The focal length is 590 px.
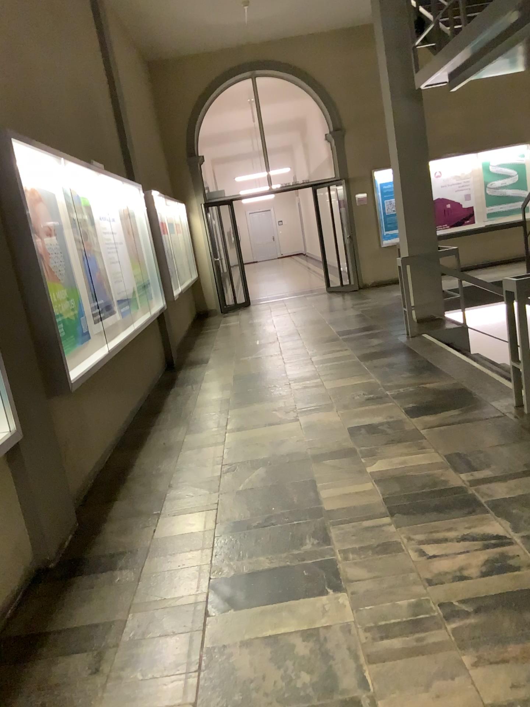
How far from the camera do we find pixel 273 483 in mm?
3471

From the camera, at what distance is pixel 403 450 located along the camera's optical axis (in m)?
3.61

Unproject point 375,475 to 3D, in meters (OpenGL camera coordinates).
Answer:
(0.64, -0.74, -3.34)

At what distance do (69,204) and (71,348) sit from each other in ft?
3.76

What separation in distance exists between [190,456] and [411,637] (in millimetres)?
2325

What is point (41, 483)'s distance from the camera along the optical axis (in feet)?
9.90

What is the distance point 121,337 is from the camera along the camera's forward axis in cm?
473

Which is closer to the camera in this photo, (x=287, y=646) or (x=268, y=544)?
(x=287, y=646)

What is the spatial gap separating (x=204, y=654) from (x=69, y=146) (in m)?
4.18

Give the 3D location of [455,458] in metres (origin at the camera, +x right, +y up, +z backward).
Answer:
(1.10, -0.65, -3.37)

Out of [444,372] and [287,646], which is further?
[444,372]

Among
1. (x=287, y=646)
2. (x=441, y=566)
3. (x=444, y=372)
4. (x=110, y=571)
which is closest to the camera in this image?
(x=287, y=646)

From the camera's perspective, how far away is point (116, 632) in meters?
2.34

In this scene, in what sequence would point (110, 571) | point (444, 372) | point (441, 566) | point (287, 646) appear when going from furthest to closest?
point (444, 372)
point (110, 571)
point (441, 566)
point (287, 646)

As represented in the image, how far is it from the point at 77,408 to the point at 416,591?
91.7 inches

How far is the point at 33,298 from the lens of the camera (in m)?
3.19

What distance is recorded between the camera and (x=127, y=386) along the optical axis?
497 cm

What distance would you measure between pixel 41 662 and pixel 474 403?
10.4 feet

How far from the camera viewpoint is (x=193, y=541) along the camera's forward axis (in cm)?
294

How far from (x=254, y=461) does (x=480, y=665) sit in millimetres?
2135

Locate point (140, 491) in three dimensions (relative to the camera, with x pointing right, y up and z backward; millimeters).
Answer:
(-765, -907, -3645)

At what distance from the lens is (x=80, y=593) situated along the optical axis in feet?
8.73
